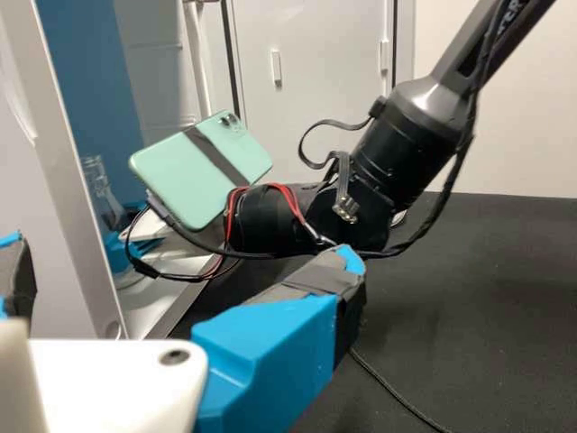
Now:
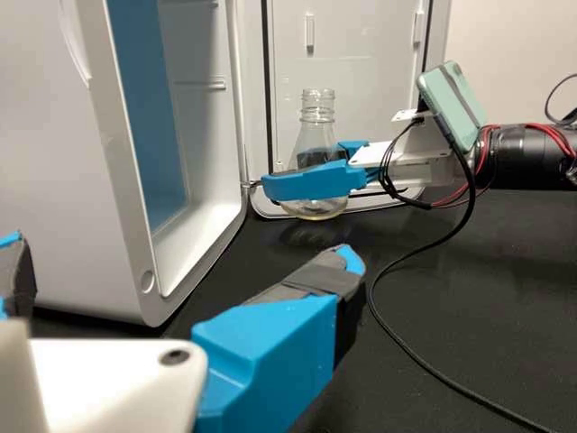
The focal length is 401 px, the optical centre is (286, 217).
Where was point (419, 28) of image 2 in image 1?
[385, 56]
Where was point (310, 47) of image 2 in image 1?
[278, 81]
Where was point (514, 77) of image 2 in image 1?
[487, 95]
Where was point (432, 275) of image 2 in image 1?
[412, 304]
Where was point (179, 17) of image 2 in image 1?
[146, 62]
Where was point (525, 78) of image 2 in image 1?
[498, 97]
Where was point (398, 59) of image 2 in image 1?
[366, 87]
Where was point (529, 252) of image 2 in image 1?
[512, 273]
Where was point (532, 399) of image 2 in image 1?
out of view
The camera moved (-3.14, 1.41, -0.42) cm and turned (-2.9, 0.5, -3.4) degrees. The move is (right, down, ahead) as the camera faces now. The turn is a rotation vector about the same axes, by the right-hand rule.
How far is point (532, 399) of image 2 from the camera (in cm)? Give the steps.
Match in image 1: out of view, so can't triangulate
Estimated depth ≈ 28.4 cm
